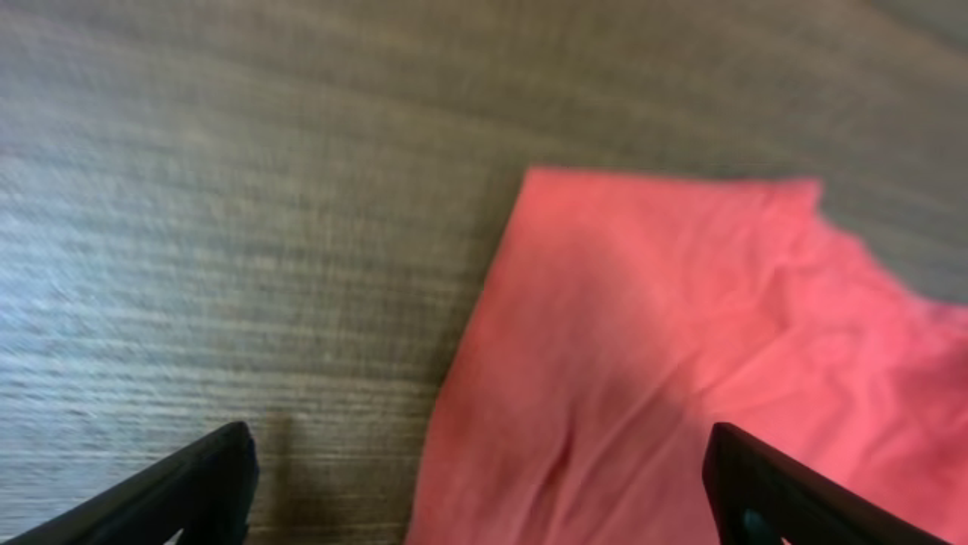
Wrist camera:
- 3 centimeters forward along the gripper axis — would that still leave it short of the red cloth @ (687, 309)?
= Yes.
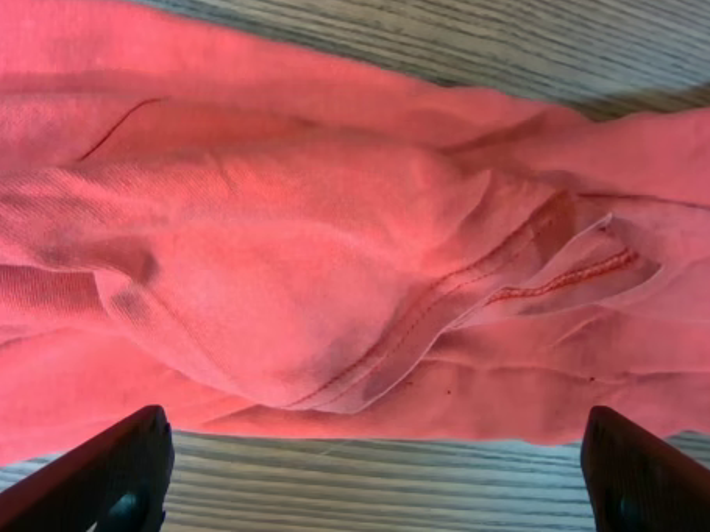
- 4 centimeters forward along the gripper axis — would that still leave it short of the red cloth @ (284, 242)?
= Yes.
